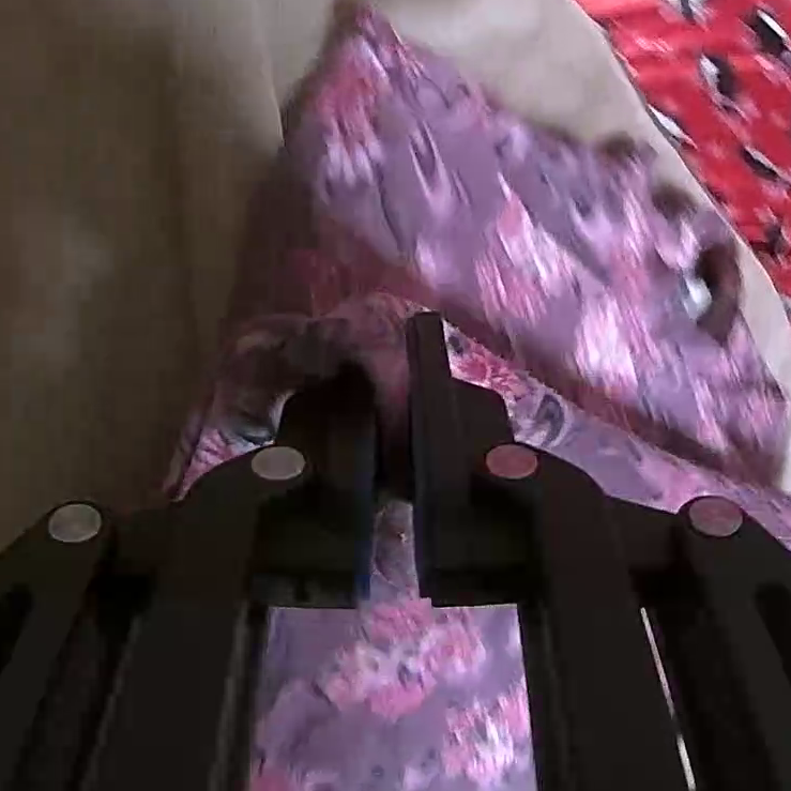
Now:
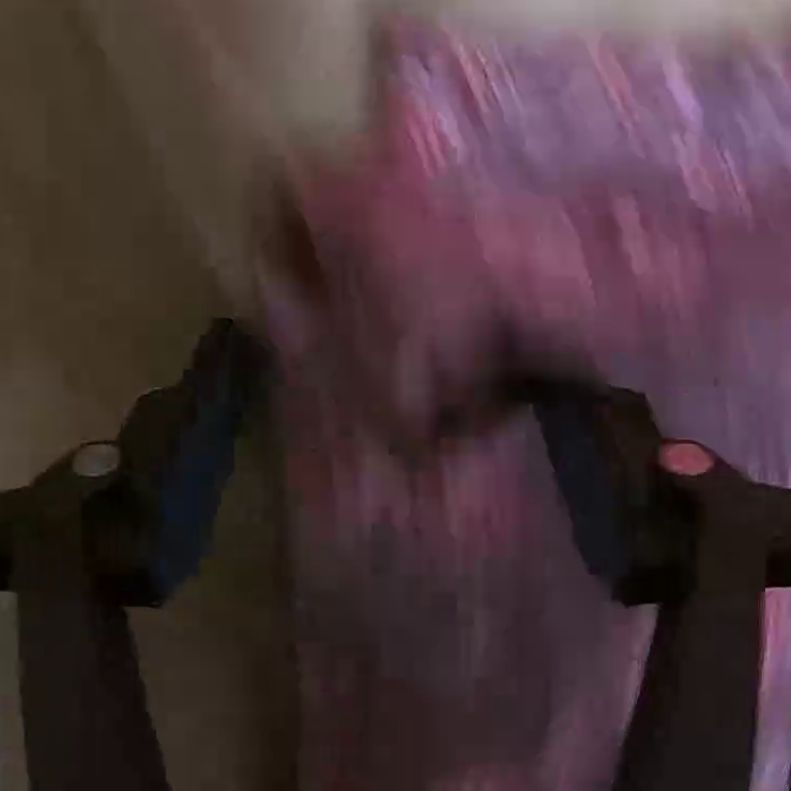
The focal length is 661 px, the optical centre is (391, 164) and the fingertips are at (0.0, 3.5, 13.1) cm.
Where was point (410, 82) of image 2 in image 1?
[356, 50]
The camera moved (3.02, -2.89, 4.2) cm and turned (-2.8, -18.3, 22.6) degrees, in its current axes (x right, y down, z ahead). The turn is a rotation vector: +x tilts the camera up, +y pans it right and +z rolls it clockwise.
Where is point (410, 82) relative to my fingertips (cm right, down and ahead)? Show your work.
Same point in image 1: (356, 50)
Lens distortion: small
With the camera's turn undone = (356, 50) rotated by (2.8, 18.3, -22.6) degrees = (516, -5)
Shift in x = 516 - 410 = 106 px
Pixels from centre = 516 - 391 = 125 px
Depth = (focal length * move right - pixels from centre * move ahead) / shift = (661 * 3.02 - 125 * 4.2) / 106 = (1996.22 - 525) / 106 = 1471.22 / 106 = 13.9 cm
Right of the camera = (x - centre x) * depth / focal length = (410 - 391) * 13.9 / 661 = 0.4 cm
Down from the camera = (y - centre y) * depth / focal length = (82 - 164) * 13.9 / 661 = -1.7 cm
From the fingertips = (right, down, depth) - fingertips = (0.4, -1.7, 13.9) - (0.0, 3.5, 13.1) = (0.4, -5.2, 0.8) cm
Between the fingers? no
